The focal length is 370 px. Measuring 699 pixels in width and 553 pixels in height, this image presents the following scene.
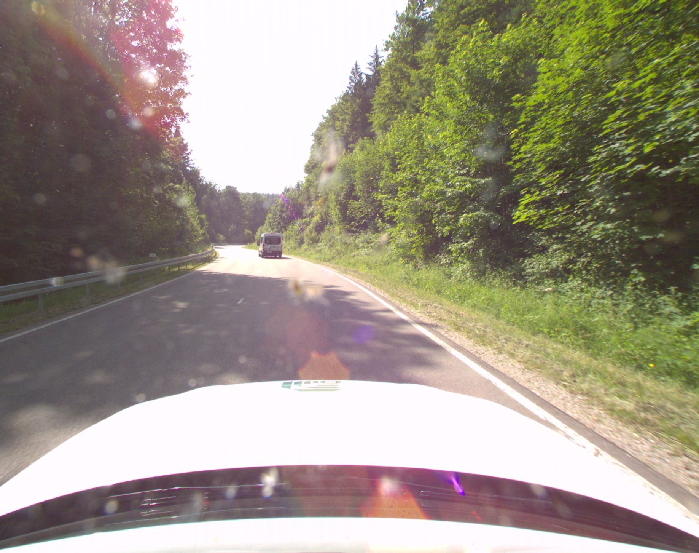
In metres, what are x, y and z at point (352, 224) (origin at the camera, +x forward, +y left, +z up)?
(37.91, -0.20, 5.36)

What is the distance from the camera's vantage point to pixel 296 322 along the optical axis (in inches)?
281

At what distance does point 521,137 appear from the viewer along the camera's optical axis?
9.41 metres

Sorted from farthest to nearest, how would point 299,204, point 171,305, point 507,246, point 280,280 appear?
point 299,204 → point 280,280 → point 507,246 → point 171,305

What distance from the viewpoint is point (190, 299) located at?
33.2 ft

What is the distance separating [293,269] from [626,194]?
16.1 metres

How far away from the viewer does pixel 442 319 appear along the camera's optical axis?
24.6 ft

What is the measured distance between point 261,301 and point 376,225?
78.7ft

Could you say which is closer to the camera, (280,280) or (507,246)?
(507,246)

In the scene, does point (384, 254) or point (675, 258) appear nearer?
point (675, 258)

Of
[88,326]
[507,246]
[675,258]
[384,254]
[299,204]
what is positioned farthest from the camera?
[299,204]

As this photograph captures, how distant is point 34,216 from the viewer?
13.5 metres

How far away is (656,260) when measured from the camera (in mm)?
7340

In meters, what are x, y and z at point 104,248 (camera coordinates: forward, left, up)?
(17.18, 12.36, 1.35)

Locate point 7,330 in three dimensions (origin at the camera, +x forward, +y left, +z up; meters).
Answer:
(6.31, 6.40, -1.02)

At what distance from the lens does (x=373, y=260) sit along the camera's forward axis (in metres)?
23.0

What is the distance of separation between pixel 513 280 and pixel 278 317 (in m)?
7.00

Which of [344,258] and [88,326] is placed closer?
[88,326]

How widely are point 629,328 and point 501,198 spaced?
785 centimetres

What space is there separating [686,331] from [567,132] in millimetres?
3911

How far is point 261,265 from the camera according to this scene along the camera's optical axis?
2461cm

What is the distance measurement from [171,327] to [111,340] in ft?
3.58

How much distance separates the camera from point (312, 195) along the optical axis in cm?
6913
